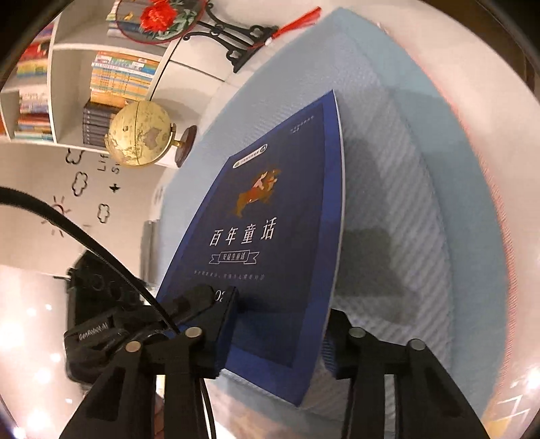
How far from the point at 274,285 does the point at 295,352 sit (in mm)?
40

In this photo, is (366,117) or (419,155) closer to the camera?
(419,155)

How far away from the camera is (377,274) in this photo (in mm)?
119

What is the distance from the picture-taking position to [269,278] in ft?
0.393

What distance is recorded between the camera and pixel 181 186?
47.6 cm

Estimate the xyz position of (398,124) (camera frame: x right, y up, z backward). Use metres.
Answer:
(0.088, 0.081, -0.110)

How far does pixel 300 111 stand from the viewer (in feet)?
0.611

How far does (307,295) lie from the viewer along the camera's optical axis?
0.097 metres

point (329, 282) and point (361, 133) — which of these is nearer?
point (329, 282)

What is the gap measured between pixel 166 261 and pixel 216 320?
46.9cm

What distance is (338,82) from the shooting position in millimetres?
151

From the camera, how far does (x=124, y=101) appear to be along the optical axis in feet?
1.464

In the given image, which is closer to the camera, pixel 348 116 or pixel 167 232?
pixel 348 116

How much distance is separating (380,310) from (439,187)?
84mm

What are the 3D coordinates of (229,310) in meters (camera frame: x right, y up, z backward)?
(-0.020, -0.033, -0.094)

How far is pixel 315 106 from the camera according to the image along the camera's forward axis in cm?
16.8

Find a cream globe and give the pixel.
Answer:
(139,133)

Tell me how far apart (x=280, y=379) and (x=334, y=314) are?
4.1 cm
